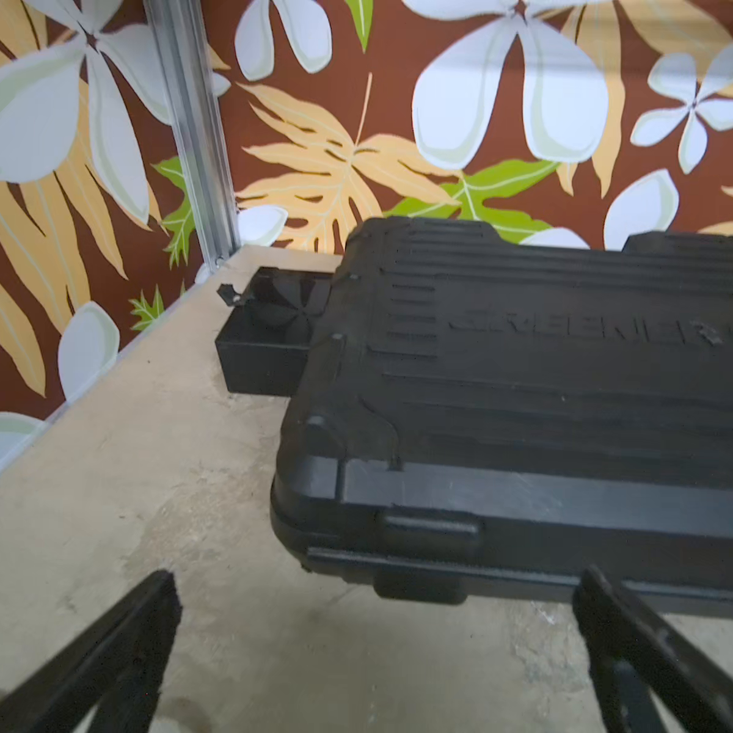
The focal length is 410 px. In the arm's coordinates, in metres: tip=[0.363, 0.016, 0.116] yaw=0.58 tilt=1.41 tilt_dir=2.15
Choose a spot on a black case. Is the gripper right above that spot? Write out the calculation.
Black case: at (665, 410)
Where the gripper would land: (380, 653)
Error right in the image ≈ 0.130 m
Error up in the image ≈ 0.093 m
Image right, in the arm's axes = (cos(yaw), sin(yaw)) = (cos(0.58), sin(0.58)) = (0.836, 0.548)
Image up, in the arm's axes = (-sin(yaw), cos(yaw)) = (-0.548, 0.836)
Move = error right × image right + error up × image up = 0.130 × (0.836, 0.548) + 0.093 × (-0.548, 0.836) = (0.058, 0.149) m
Goal = tip + move = (0.363, 0.016) + (0.058, 0.149) = (0.421, 0.165) m
Distance to move = √(0.058² + 0.149²) = 0.160 m
Lined up (within 0.02 m)? 0.160 ≥ 0.02, so no
